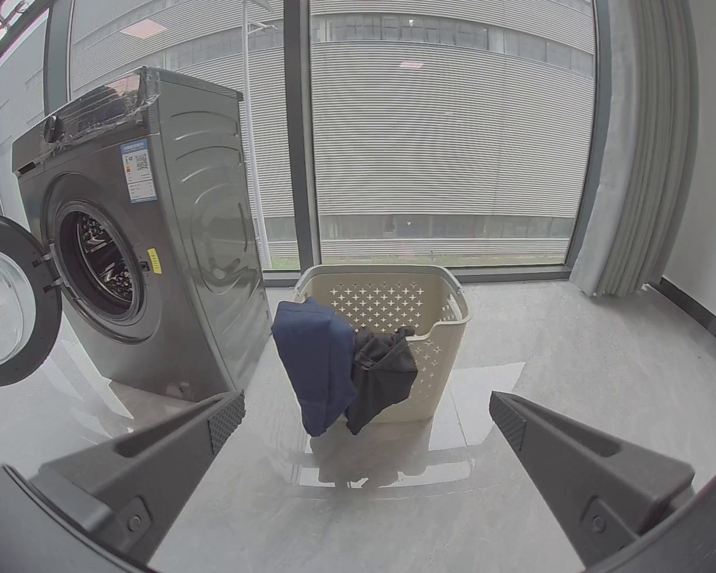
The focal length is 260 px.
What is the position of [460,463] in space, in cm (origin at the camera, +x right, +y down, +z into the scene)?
(24.4, 43.1, 55.1)

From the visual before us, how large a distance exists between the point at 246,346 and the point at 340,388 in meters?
0.40

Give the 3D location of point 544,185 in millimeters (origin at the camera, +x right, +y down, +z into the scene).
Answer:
(949, -493, 1099)

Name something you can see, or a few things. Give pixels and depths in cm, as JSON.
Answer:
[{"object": "basket", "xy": [390, 319], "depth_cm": 77.0}]

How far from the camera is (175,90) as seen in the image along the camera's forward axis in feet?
1.15

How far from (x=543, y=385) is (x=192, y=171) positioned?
1.11 meters

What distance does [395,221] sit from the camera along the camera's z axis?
3.976 ft

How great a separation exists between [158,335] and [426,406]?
0.68m

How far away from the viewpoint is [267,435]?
2.064 feet

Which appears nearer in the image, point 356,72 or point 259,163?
point 356,72

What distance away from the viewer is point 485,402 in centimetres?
69.4

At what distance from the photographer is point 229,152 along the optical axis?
1.967ft

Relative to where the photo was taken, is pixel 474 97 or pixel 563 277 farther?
pixel 563 277

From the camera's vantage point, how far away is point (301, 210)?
1.02 metres

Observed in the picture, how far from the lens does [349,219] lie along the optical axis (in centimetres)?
120.8

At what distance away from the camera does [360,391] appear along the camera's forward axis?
0.50 meters

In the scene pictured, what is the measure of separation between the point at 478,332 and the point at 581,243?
0.90 metres

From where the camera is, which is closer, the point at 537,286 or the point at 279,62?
the point at 279,62
